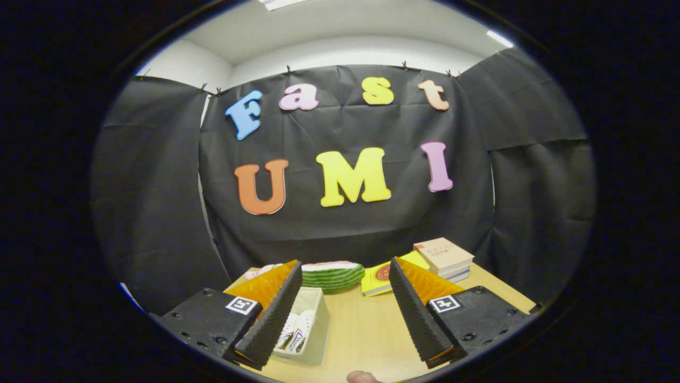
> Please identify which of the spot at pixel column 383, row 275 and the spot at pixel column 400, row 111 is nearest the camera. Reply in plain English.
From the camera's viewpoint, the closer of the spot at pixel column 383, row 275 and the spot at pixel column 400, row 111 is the spot at pixel column 383, row 275.
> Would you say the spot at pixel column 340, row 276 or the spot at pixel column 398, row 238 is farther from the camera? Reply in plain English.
Between the spot at pixel column 340, row 276 and the spot at pixel column 398, row 238, the object deeper in the scene is the spot at pixel column 398, row 238.
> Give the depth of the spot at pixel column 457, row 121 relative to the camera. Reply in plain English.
Looking through the camera, the spot at pixel column 457, row 121 is about 79.8 centimetres away.
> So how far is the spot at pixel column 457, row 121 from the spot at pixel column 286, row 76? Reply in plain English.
The actual distance between the spot at pixel column 457, row 121 and the spot at pixel column 286, row 76 is close to 117.3 centimetres.
